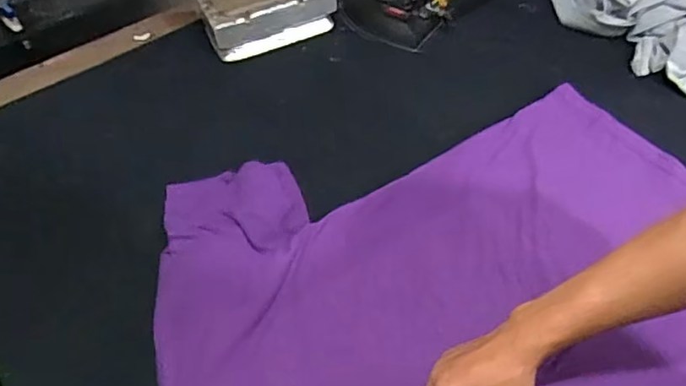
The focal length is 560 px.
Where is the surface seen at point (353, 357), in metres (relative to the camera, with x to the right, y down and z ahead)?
(0.013, 0.191, 0.641)

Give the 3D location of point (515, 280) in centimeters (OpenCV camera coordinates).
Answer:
(21.1, 10.8, 68.1)

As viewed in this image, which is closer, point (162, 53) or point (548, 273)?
point (548, 273)

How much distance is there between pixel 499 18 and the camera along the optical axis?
1.01m

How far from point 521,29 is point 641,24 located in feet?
0.60

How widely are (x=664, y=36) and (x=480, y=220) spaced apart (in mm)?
460

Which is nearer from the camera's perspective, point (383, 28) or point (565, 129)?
point (565, 129)

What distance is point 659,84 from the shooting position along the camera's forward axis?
864 millimetres

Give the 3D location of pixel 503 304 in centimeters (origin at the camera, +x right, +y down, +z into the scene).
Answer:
(19.2, 13.4, 66.9)

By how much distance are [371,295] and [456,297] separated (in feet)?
0.34

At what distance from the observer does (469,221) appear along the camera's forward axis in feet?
2.36

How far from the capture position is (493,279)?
26.94 inches

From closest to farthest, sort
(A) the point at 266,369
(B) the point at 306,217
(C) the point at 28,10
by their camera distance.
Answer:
1. (A) the point at 266,369
2. (B) the point at 306,217
3. (C) the point at 28,10

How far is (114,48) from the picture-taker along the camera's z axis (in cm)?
105.1

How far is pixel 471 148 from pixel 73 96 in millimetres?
631

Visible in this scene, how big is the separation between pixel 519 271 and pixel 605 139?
0.747 feet

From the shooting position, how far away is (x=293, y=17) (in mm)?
955

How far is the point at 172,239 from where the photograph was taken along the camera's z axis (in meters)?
0.70

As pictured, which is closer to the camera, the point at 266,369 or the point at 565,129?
the point at 266,369

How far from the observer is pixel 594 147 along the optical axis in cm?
75.7

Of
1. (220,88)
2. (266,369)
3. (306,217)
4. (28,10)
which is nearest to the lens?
(266,369)

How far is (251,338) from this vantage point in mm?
636

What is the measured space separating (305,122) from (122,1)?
2.128ft
